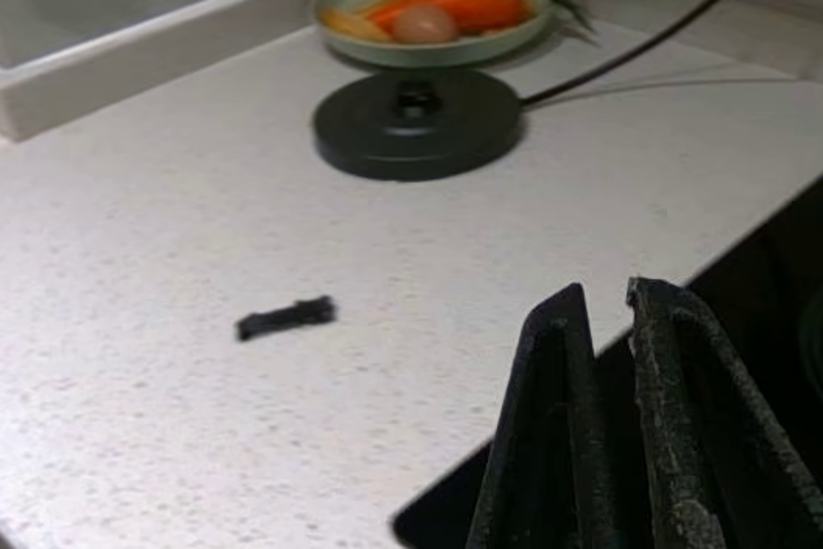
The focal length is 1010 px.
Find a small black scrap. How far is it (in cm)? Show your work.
Location: (310, 312)
Edge pixels: (237, 329), (334, 308)
Size in the image = sqrt((334 - 237)**2 + (329 - 308)**2) = 99 px
Real size ~ 5.0 cm
Distance = focal length * real size / size in the image = 1010 * 5.0 / 99 = 51.0 cm
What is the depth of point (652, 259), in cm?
55.2
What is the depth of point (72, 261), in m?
0.569
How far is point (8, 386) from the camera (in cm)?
48.7
